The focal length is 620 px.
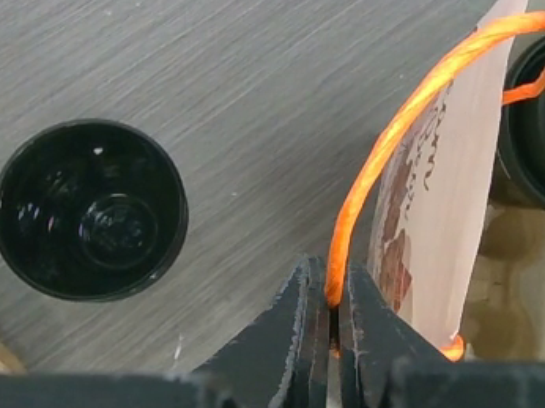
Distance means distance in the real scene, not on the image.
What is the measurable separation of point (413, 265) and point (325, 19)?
31.6cm

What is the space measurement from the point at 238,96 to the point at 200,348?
0.582 feet

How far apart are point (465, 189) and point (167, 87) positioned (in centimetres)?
31.9

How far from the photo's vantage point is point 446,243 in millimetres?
171

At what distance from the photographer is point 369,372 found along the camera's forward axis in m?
0.079

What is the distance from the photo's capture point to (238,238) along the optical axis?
433 millimetres

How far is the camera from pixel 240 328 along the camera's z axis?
42.3 centimetres

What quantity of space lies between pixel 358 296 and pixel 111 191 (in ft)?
0.989

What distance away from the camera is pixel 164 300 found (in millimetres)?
423

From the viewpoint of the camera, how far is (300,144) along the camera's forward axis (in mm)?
448

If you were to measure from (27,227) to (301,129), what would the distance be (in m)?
0.199

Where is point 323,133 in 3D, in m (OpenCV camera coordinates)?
(0.038, -0.052, 0.450)

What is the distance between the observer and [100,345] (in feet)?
1.364

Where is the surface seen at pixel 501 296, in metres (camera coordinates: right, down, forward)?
(0.155, 0.063, 0.404)

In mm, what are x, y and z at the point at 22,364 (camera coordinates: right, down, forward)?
(-156, 101, 409)

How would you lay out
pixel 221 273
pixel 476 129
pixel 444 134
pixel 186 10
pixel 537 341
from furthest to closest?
pixel 186 10
pixel 221 273
pixel 537 341
pixel 444 134
pixel 476 129

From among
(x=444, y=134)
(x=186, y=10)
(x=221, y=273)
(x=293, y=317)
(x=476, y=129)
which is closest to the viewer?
(x=293, y=317)

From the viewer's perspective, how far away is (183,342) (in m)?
0.419

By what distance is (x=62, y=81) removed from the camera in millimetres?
444

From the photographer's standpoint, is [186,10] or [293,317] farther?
[186,10]

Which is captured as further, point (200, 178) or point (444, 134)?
point (200, 178)

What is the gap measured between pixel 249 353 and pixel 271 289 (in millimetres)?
343

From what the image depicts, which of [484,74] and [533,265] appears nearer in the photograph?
[484,74]
